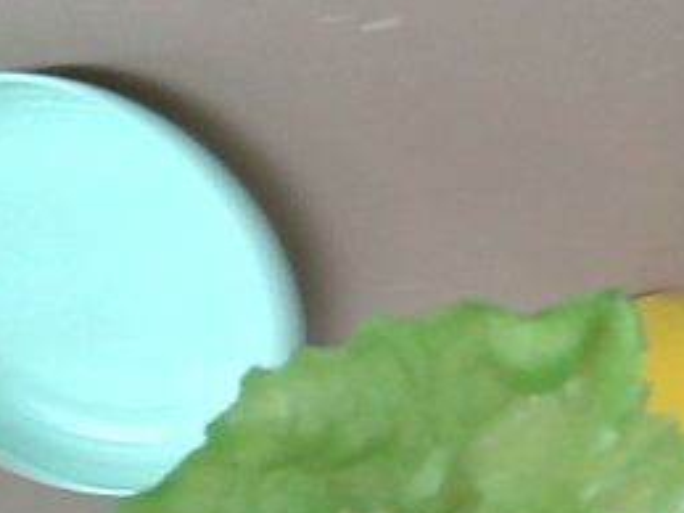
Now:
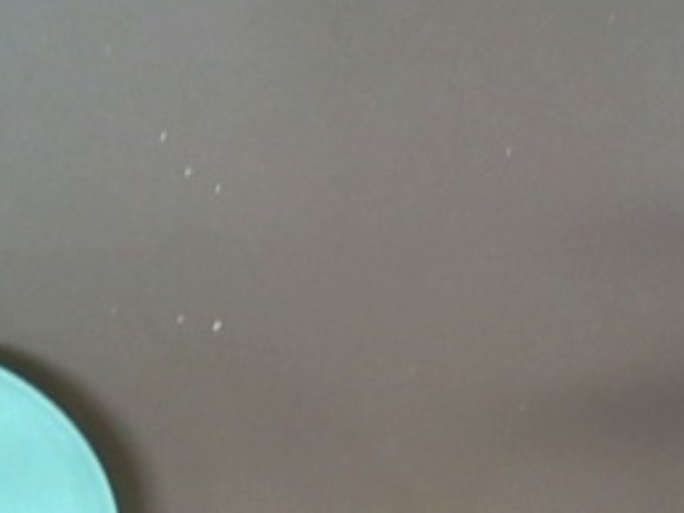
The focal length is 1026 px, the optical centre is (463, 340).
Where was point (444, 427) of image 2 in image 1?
out of view
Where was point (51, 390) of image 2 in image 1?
[197, 131]
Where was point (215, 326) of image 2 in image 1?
[384, 28]
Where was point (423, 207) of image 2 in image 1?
out of view
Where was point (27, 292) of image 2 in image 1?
out of view
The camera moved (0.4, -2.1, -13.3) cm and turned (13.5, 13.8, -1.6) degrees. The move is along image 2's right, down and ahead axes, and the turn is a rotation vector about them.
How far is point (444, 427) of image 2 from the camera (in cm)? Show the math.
Match in image 1: out of view, so can't triangulate
Depth by eye ≈ 53.1 cm
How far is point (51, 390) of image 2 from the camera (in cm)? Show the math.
Match in image 1: (197, 131)
Lens distortion: small
Corrected for the turn = (197, 131) rotated by (-13.5, -13.8, 1.6) degrees = (-78, 357)
Disparity in x = -78 − 51 = -129 px
Pixels from centre = -78 − 463 = -541 px
Depth = (focal length × move right − pixels from centre × move ahead) / disparity = (1026 × 0.4 − (-541) × (-13.3)) / (-129) = (410.4 − 7195.3) / (-129) = -6784.9 / (-129) = 52.6 cm
